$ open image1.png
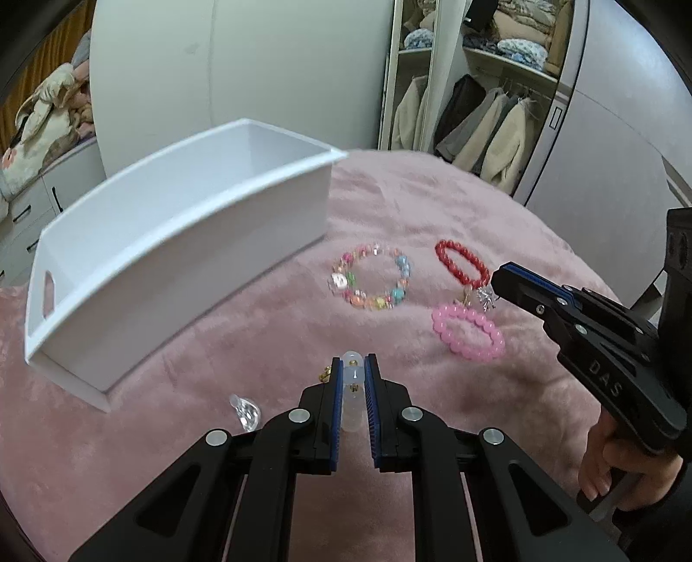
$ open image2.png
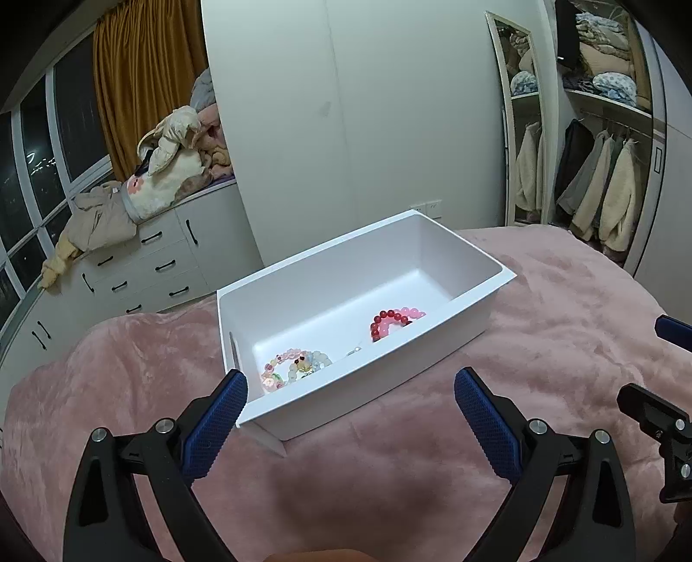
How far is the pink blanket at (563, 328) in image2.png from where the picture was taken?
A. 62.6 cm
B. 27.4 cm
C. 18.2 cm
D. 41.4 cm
B. 27.4 cm
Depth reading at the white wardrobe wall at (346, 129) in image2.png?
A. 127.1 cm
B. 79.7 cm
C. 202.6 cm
B. 79.7 cm
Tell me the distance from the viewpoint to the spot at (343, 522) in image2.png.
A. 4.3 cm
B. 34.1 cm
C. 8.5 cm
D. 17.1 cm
D. 17.1 cm
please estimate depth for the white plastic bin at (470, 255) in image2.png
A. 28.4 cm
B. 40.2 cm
A. 28.4 cm
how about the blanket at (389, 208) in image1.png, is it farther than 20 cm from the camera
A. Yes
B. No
A. Yes
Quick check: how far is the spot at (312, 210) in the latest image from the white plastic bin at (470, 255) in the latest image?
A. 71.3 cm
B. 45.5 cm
A. 71.3 cm
